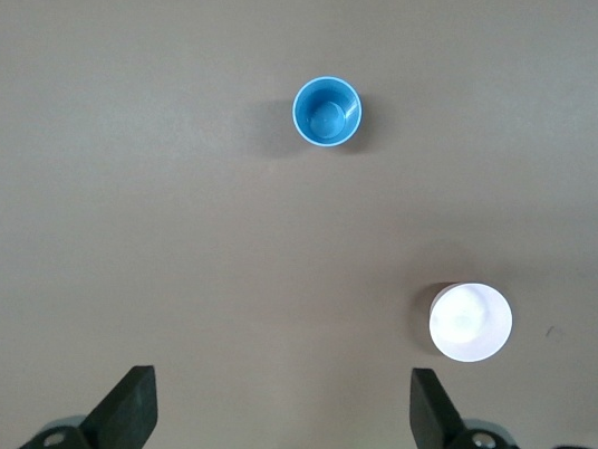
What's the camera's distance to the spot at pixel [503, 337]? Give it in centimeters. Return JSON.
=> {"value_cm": 62.7}
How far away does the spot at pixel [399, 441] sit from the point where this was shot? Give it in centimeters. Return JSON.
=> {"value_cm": 69.5}
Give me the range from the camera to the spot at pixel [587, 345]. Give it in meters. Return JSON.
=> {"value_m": 0.656}
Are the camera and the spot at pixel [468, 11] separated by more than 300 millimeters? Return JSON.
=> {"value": true}
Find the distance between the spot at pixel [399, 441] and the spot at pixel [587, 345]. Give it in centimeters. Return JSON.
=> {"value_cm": 33.3}
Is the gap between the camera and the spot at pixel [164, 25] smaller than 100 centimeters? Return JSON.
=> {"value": true}
